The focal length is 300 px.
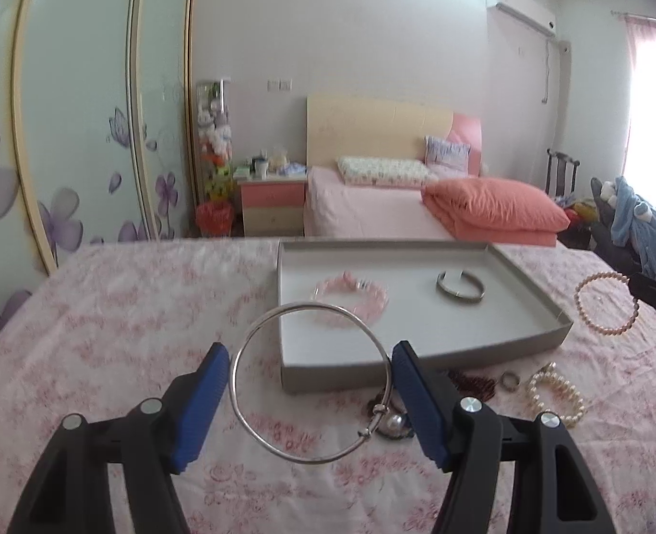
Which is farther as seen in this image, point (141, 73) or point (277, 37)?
point (277, 37)

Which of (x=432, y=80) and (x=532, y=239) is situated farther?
(x=432, y=80)

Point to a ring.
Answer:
(510,380)

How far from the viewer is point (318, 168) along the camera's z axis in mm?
2096

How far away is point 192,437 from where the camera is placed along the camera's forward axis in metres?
0.07

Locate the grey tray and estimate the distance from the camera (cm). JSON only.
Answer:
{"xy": [409, 321], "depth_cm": 30.3}

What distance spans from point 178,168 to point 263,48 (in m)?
1.09

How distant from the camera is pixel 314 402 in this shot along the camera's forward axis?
0.21 m

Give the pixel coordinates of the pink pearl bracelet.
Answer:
[606, 304]

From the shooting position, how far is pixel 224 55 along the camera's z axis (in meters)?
1.67

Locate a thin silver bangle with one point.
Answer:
[265, 437]

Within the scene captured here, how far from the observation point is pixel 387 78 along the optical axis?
6.296 ft

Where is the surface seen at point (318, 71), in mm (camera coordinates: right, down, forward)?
(-48, -1448, 1847)

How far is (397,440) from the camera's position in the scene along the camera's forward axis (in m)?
0.19

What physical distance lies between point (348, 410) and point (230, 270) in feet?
0.80

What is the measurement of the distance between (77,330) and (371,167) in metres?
1.90

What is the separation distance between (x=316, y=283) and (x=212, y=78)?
2.16 meters

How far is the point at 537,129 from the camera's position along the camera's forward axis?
2.21 metres

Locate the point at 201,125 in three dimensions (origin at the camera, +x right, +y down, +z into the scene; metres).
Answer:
(-0.863, -0.987, 1.743)

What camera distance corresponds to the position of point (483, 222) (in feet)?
3.78

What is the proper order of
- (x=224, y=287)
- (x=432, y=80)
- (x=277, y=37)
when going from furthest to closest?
1. (x=432, y=80)
2. (x=277, y=37)
3. (x=224, y=287)
